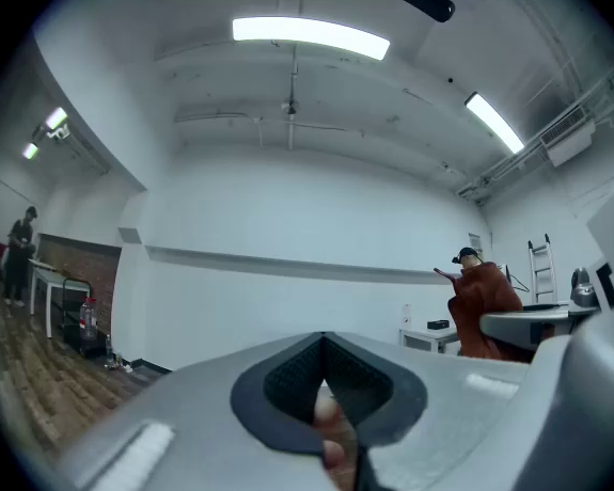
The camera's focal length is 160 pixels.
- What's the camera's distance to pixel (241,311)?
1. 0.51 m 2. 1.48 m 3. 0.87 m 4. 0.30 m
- 2
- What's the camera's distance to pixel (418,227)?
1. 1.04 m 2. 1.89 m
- 2
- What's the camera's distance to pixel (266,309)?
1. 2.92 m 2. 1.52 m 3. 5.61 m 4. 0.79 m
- 2
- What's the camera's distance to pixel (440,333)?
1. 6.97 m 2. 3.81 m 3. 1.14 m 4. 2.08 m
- 3
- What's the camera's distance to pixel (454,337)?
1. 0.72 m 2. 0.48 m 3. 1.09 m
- 3
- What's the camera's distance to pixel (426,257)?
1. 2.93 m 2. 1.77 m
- 2
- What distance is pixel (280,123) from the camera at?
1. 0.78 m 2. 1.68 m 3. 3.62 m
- 2
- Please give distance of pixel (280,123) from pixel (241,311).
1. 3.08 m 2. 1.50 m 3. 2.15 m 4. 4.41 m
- 3
